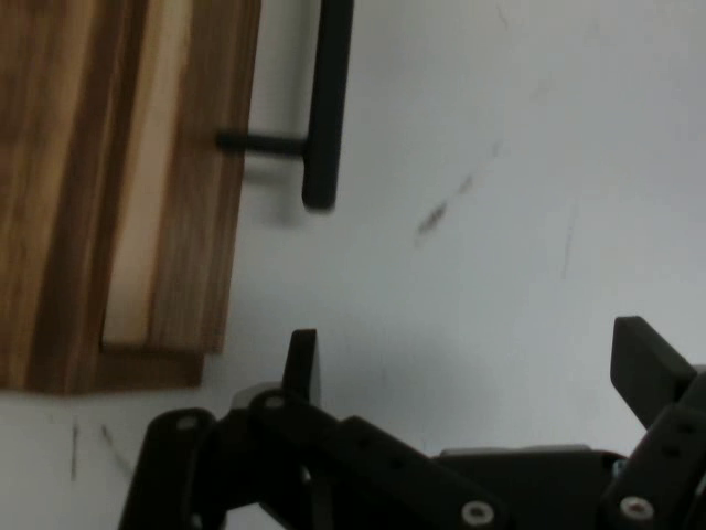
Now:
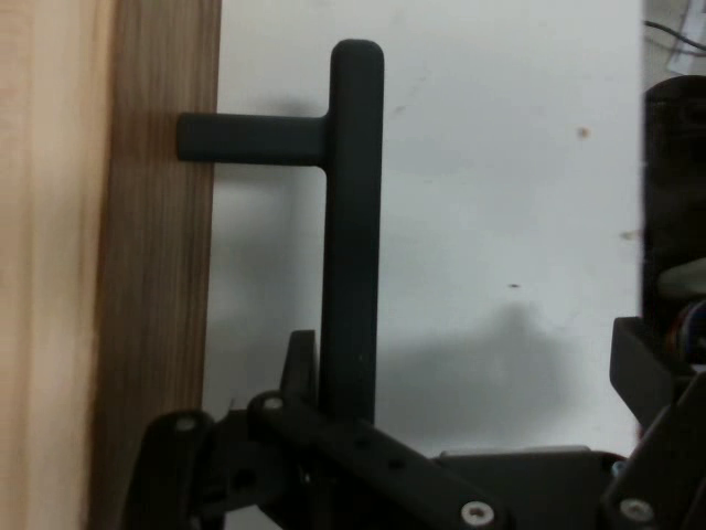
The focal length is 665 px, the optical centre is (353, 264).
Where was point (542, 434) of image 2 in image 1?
out of view
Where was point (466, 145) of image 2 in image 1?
out of view
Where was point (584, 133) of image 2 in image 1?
out of view
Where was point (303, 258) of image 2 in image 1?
[667, 44]
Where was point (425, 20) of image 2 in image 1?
out of view
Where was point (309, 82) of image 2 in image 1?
out of view
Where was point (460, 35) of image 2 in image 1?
out of view
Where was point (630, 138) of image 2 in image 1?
out of view
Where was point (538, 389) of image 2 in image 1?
out of view
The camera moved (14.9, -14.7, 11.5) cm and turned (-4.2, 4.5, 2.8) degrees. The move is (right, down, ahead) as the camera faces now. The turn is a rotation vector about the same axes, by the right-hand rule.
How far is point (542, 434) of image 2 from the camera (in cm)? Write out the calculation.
Match in image 1: out of view, so can't triangulate
Depth ≈ 23.6 cm
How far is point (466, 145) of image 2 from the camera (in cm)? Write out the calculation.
Match in image 1: out of view, so can't triangulate
Depth ≈ 24.5 cm
